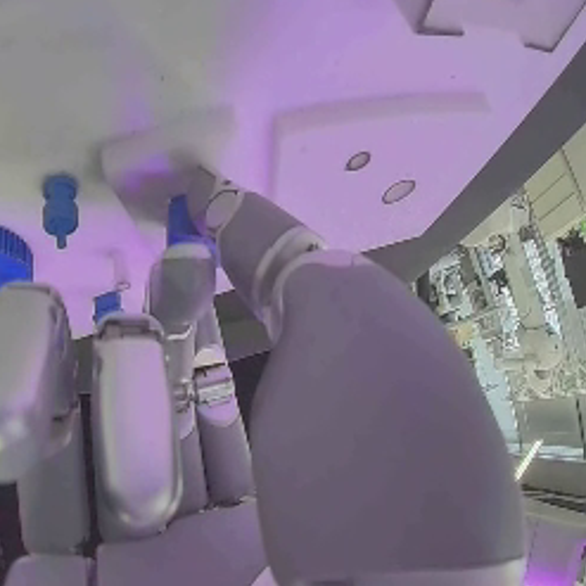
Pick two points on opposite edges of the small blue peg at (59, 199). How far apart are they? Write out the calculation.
Real size ≈ 2.3 cm
Opposite edges: (59, 174), (59, 247)
Size in the image = 247 − 174 = 73 px
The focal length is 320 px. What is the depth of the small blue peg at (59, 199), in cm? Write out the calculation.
Depth = focal length × real size ÷ size in the image = 320 × 2.3 ÷ 73 = 10.1 cm
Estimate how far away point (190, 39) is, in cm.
7.7
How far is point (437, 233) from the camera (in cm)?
30.6
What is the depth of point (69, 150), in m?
0.095
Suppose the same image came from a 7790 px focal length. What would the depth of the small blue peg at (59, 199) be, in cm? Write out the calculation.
Depth = focal length × real size ÷ size in the image = 7790 × 2.3 ÷ 73 = 245.4 cm
